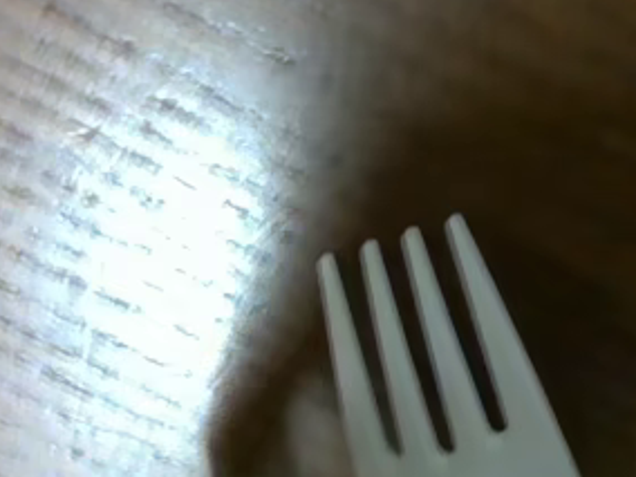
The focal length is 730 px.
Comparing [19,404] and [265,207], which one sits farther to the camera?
[19,404]

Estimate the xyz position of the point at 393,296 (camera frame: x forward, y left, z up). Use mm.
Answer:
(86, -9, -7)

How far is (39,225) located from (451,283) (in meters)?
0.051

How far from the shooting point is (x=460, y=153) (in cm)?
7.8

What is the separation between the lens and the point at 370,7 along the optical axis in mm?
75

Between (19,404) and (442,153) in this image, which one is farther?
(19,404)

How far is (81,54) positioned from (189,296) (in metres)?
0.030

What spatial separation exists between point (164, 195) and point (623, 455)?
0.213ft

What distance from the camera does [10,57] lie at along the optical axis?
0.088m

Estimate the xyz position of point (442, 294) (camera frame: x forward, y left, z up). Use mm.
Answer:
(85, -15, -7)

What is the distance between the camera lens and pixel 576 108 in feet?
0.240

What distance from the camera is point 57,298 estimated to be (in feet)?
0.325

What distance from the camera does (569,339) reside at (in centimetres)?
8.3

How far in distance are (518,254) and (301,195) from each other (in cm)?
2.6

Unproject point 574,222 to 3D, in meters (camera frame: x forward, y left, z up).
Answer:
(0.077, -0.028, 0.002)

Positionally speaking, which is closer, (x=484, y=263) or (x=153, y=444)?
(x=484, y=263)

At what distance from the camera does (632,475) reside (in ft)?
0.286

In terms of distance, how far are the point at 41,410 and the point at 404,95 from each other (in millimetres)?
68

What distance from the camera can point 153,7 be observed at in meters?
0.081

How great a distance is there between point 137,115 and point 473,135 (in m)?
0.038

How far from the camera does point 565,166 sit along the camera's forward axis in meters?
0.076
